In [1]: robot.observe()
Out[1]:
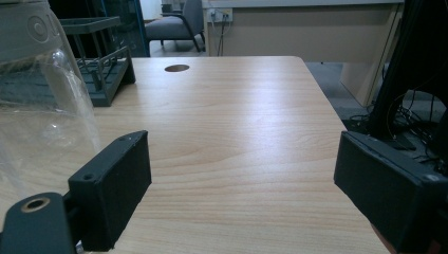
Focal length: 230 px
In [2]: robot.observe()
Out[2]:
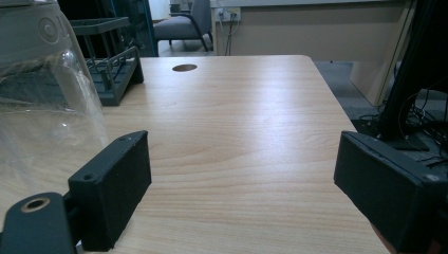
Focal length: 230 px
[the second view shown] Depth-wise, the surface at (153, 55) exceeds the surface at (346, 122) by 1.74 m.
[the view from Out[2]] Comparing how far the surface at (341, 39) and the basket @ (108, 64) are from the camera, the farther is the surface at (341, 39).
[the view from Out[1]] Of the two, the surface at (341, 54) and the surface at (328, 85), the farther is the surface at (328, 85).
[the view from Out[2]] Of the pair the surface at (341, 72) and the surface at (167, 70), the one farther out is the surface at (341, 72).
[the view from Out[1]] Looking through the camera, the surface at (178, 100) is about 0.32 m away.
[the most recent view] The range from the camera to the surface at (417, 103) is 1.48 m.
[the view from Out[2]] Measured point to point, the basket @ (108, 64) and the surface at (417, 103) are 1.84 m apart.
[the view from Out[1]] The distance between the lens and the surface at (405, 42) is 1.05 m.
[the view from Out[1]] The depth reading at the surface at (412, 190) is 0.06 m.
